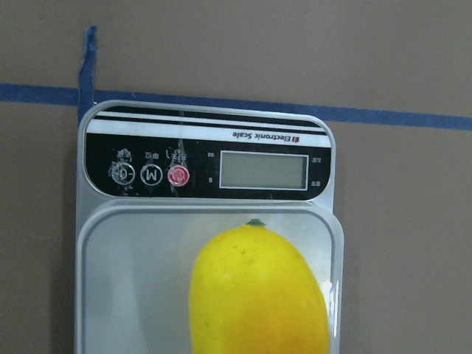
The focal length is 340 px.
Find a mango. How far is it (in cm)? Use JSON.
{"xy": [256, 302], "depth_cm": 15.1}
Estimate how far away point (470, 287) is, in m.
0.269
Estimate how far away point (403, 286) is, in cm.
25.4
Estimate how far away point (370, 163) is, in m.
0.241
